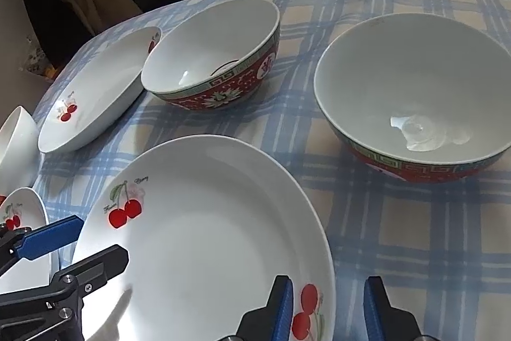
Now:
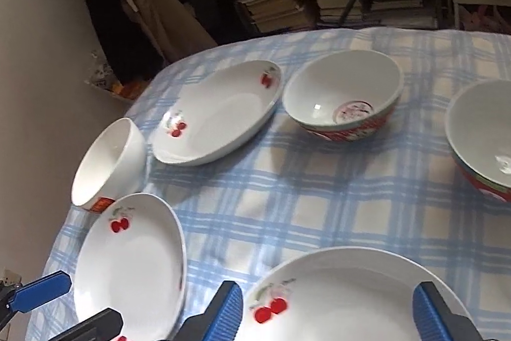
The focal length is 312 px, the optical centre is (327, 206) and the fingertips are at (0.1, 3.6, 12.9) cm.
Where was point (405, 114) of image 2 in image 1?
[290, 70]
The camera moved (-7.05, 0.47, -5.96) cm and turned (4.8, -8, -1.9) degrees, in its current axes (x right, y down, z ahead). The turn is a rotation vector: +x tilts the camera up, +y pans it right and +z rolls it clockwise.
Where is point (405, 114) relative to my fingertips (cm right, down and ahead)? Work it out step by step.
Same point in image 1: (290, 70)
Lens distortion: too large to triangulate
Estimated depth ~ 28.8 cm
Right of the camera ~ 7.6 cm
Down from the camera ~ -8.9 cm
From the fingertips = (right, down, depth) - fingertips = (7.6, -8.9, 28.8) - (0.1, 3.6, 12.9) = (7.5, -12.5, 15.9) cm
Between the fingers? no
